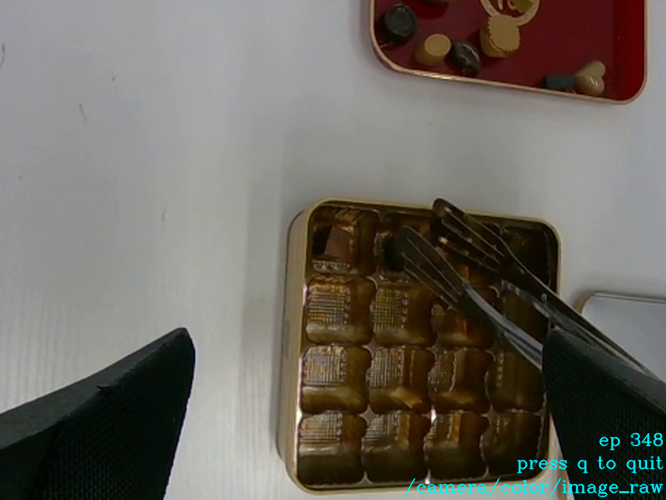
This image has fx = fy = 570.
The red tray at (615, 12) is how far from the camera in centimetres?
47.1cm.
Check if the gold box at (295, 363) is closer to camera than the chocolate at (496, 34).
Yes.
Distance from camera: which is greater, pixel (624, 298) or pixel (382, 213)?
Pixel (624, 298).
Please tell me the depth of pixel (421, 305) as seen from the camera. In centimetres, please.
39.6cm.
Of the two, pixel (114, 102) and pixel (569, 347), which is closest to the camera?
Pixel (569, 347).
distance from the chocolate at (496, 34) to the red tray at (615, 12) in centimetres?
13.3cm.
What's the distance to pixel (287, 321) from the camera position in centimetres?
37.7cm.
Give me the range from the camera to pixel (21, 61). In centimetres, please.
36.8cm.
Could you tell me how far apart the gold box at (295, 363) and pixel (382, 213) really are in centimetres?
10.9cm.
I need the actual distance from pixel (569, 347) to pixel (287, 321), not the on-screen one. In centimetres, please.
26.3cm.
